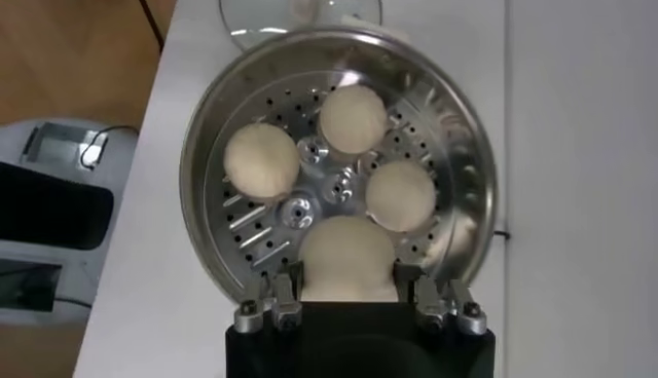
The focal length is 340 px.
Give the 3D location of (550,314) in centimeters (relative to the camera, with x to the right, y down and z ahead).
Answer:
(29.1, 16.6, 44.6)

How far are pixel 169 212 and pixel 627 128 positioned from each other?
59.9cm

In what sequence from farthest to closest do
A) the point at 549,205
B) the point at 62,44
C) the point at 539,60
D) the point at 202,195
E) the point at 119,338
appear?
the point at 62,44 > the point at 539,60 > the point at 549,205 > the point at 119,338 > the point at 202,195

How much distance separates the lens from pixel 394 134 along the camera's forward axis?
1.282 ft

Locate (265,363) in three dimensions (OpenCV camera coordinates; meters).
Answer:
(-0.025, 0.064, 0.123)

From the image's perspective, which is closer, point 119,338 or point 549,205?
point 119,338

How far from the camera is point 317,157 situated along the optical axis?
0.374 metres

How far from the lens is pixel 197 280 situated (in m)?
0.464

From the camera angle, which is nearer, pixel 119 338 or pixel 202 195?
pixel 202 195

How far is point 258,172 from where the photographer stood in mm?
320

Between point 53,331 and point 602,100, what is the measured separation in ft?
4.698

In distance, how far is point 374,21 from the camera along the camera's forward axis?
1.921ft

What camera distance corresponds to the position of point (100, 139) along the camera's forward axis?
0.971 meters

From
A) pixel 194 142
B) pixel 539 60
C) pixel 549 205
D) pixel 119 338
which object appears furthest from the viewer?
pixel 539 60

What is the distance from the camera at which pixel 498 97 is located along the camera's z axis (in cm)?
60.8

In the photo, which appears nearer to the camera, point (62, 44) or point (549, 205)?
point (549, 205)

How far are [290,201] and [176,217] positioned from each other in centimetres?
21.6

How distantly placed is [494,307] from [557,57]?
1.330 feet

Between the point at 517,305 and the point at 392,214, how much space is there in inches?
12.44

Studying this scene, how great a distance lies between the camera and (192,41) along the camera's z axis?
541 millimetres

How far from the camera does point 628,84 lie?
1.339 feet

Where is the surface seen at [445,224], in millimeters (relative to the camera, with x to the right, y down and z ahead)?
(122, 37, 364)

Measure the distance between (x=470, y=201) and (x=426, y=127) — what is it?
0.335 feet
